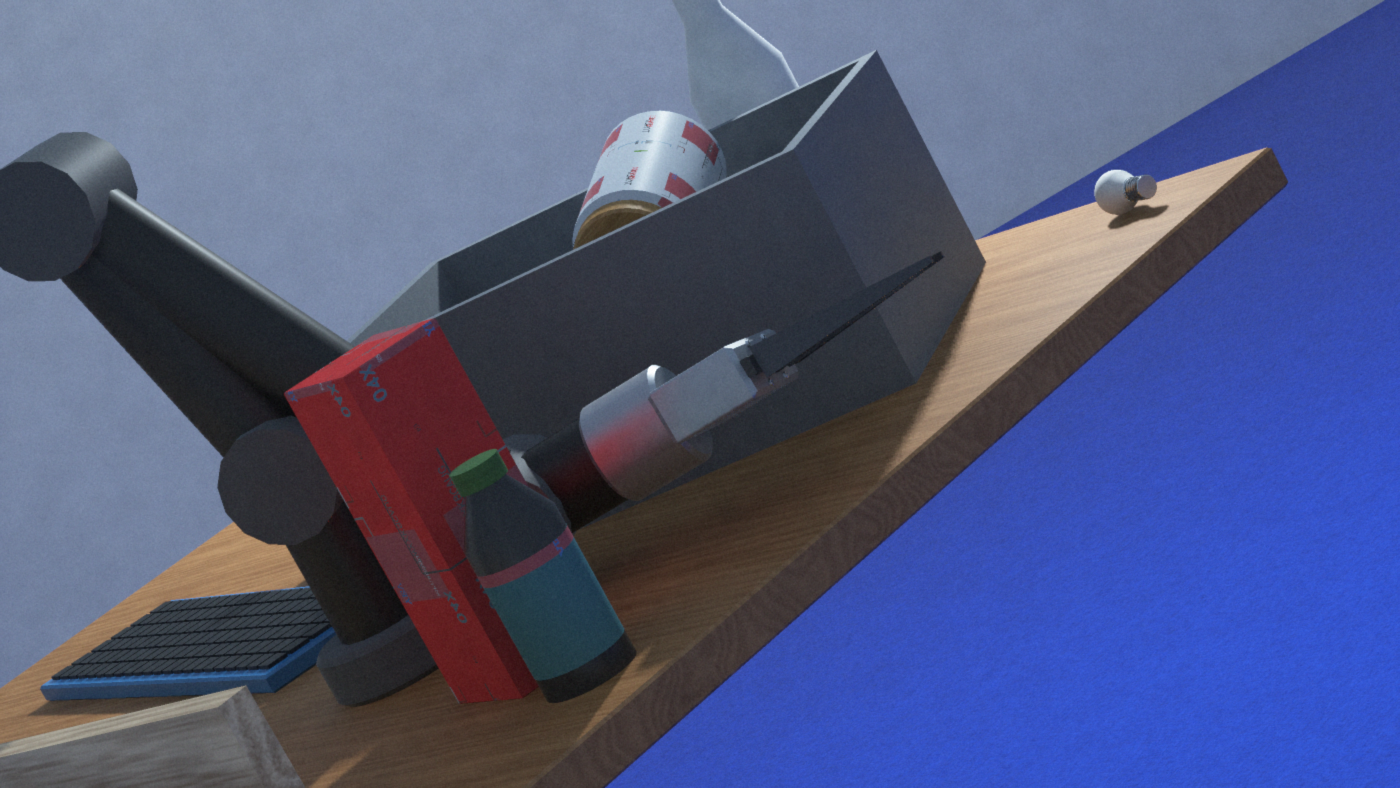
The depth of the keyboard at x=203, y=648 is 242 cm.
Looking through the camera, the bottle at x=539, y=582 is about 186 cm away.
The estimated depth of the spot at x=130, y=613 from the camera is 280 cm.
The depth at the spot at x=837, y=629 is 421 cm.
Of the box at x=408, y=495 and the bulb at x=1123, y=191, the one sitting further away is the bulb.
